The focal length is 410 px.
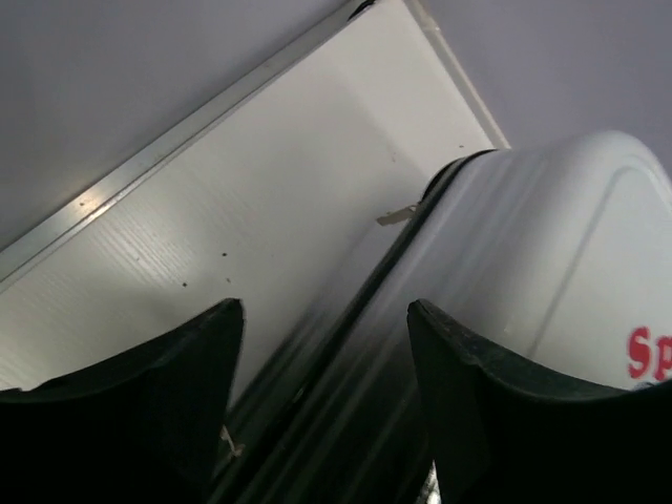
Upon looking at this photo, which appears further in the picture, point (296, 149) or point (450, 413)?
point (296, 149)

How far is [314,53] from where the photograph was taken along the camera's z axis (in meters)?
0.401

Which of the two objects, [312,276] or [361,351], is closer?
[361,351]

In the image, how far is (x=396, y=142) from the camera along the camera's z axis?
43.9cm

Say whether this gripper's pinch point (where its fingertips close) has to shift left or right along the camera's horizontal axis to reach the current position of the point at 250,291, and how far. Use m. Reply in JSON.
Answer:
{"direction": "left", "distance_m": 0.071}

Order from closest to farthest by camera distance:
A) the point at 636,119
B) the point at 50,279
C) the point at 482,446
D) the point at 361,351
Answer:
the point at 482,446 < the point at 361,351 < the point at 50,279 < the point at 636,119

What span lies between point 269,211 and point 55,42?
0.649 feet

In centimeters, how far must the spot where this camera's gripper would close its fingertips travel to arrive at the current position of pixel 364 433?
6.9

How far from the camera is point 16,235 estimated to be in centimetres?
28.2

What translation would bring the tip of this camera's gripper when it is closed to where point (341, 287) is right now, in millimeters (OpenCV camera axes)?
(8, 11, 238)

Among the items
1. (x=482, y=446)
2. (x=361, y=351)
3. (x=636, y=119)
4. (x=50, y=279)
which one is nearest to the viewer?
(x=482, y=446)

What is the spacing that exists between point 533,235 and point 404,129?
0.943 ft

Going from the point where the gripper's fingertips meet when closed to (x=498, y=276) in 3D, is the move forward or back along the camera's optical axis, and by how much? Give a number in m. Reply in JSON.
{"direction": "forward", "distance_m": 0.036}

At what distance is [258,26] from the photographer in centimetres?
36.2

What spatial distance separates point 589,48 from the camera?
38.5 cm

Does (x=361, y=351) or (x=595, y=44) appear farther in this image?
(x=595, y=44)

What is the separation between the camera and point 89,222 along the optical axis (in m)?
0.303

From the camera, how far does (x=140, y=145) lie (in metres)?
0.320

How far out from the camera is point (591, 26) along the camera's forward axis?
0.372 m

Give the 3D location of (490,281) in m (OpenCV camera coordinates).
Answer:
(0.069, 0.011, 0.186)

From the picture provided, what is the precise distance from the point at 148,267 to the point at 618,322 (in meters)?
0.313

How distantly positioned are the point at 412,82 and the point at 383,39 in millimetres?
54

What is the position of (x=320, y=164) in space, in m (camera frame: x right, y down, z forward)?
(-0.018, -0.090, 0.396)

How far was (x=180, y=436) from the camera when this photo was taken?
0.091 meters

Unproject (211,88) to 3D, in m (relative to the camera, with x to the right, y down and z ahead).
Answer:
(-0.109, -0.145, 0.350)

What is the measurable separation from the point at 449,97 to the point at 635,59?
0.178 meters

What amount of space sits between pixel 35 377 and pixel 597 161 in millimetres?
375
